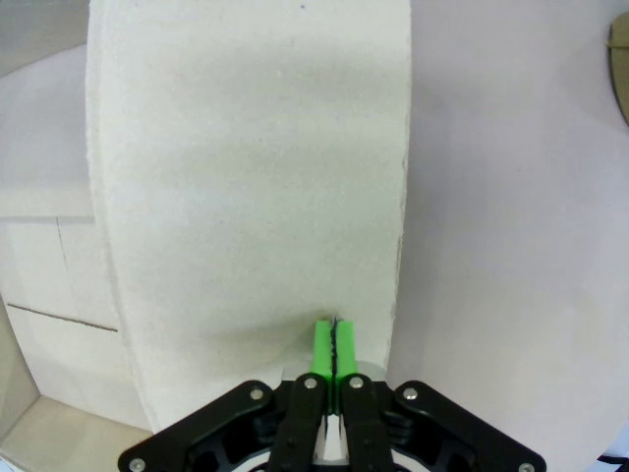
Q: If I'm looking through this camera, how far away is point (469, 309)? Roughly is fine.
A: 0.21 m.
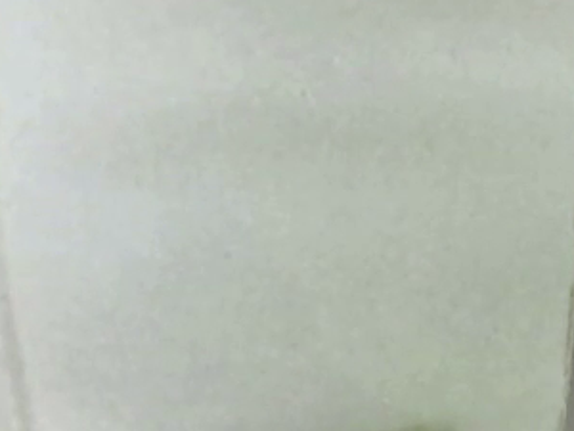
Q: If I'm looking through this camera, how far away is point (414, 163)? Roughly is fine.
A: 0.13 m.
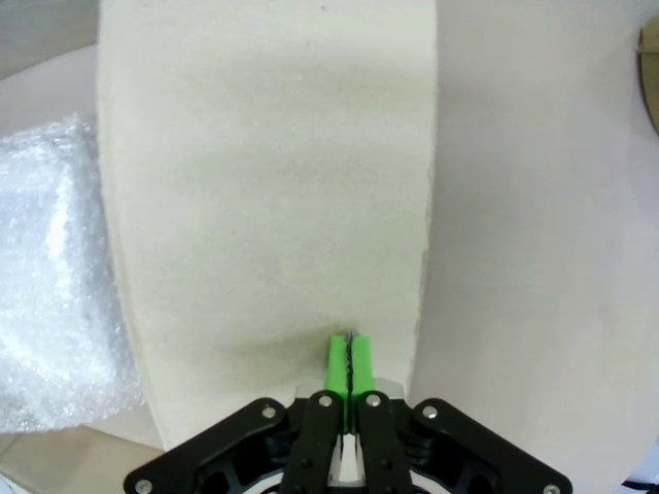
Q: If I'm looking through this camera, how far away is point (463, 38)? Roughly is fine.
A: 0.17 m.
